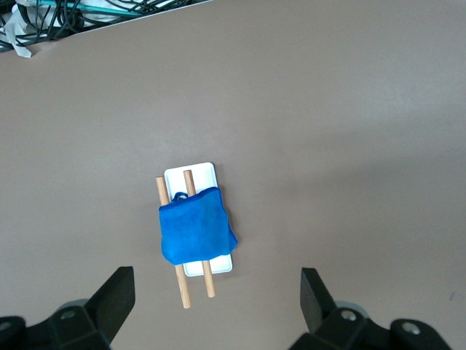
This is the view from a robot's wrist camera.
How far are the fingers' ends from the towel? (Unit: centimetres) Reply in plain English. Write "missing" for anything that's not in the picture. Looks like 32.7 centimeters.
Point to any rods. Write "missing" for anything that's not in the picture. (183, 292)
